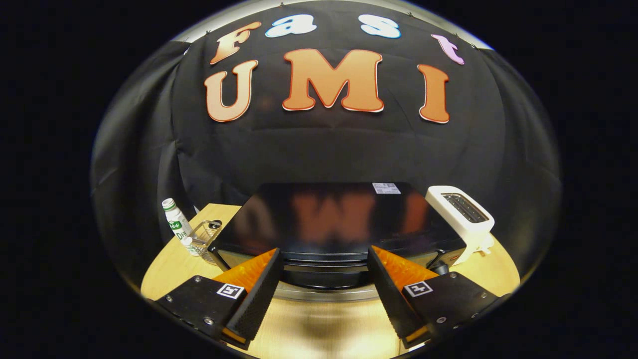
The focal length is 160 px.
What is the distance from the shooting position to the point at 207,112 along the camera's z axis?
53.5cm

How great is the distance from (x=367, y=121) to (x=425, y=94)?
0.954 ft

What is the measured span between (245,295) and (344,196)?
0.221 meters

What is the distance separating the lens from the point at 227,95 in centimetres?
49.2

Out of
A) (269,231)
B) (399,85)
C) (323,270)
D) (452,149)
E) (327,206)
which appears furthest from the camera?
(452,149)

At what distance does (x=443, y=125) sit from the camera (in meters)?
0.488

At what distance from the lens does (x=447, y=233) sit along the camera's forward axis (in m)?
0.159

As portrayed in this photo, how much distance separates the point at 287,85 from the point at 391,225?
59.0 cm

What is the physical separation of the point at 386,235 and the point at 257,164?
59.4cm

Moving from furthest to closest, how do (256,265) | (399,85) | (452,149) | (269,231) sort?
1. (452,149)
2. (399,85)
3. (269,231)
4. (256,265)

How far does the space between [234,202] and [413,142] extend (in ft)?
2.871

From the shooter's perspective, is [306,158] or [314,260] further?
[306,158]

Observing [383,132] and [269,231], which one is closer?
[269,231]

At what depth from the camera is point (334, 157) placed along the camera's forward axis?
588 mm

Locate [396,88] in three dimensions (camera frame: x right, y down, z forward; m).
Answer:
(0.261, -0.406, 0.447)

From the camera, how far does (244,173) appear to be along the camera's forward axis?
2.139 feet

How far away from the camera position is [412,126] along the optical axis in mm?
508

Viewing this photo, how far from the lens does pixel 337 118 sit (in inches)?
20.50

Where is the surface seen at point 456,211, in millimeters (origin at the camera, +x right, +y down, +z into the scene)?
(283, 63, 259)

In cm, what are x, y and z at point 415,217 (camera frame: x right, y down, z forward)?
(13.0, 5.0, 20.1)

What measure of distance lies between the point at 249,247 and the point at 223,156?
0.647 metres

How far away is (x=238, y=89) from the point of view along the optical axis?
47.8 cm

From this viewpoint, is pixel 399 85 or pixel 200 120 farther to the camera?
pixel 200 120
